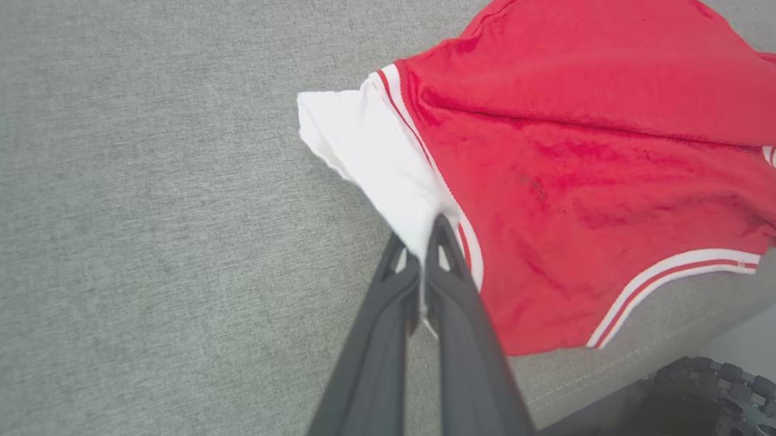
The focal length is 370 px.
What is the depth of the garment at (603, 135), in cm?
25.6
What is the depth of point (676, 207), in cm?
24.3
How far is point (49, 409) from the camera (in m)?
0.143
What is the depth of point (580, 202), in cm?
22.3
